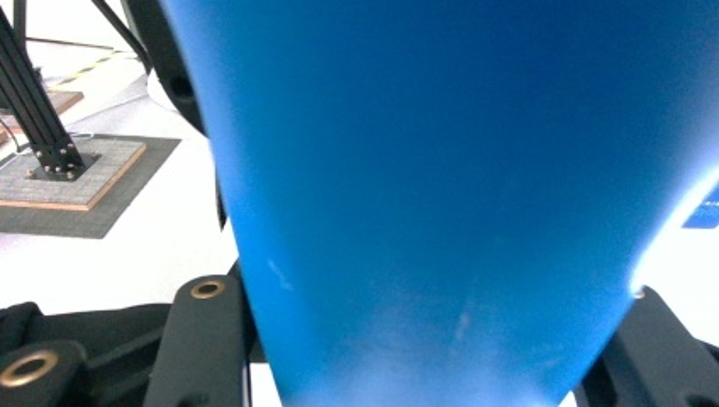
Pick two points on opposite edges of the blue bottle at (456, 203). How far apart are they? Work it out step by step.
Real span ≈ 5.8 cm
Opposite edges: (228, 203), (684, 203)
Span in the image = 684 - 228 = 456 px
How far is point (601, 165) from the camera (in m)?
0.040
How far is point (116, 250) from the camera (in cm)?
109.5
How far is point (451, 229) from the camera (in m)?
0.045
